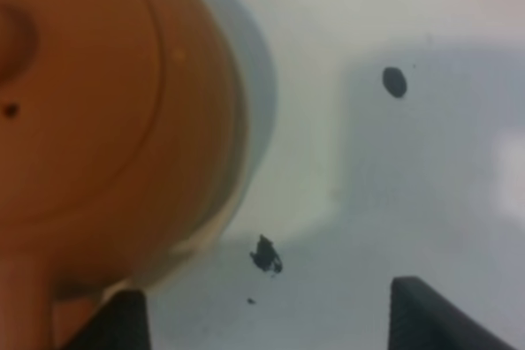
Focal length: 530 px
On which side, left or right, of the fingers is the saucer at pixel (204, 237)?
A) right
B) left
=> B
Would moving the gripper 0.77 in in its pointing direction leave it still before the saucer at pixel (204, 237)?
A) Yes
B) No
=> A
